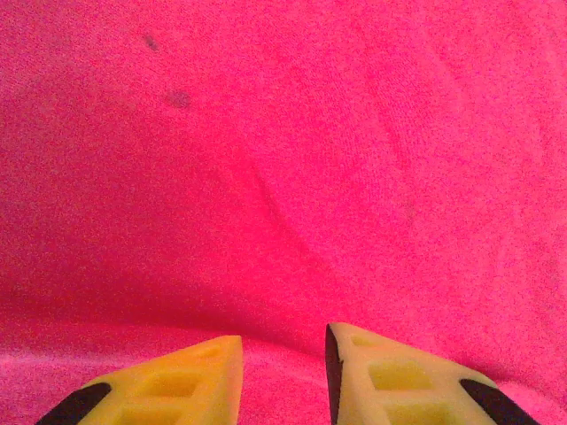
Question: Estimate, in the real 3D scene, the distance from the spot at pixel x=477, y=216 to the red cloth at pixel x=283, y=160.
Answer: 124 mm.

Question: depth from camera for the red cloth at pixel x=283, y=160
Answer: 133 mm.

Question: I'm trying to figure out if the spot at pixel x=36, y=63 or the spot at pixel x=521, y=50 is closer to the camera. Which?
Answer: The spot at pixel x=36, y=63.

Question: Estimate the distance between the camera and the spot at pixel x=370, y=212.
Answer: 156 mm.

